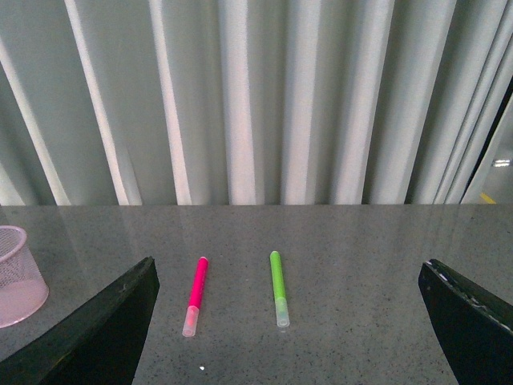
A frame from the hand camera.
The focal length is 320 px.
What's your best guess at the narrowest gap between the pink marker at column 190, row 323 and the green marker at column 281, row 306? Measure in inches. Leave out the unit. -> 3.8
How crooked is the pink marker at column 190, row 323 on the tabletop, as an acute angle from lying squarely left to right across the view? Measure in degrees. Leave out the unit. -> 90
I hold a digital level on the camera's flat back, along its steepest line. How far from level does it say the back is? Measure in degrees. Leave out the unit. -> 62
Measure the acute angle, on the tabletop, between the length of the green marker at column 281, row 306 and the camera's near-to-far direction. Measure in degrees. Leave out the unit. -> 2
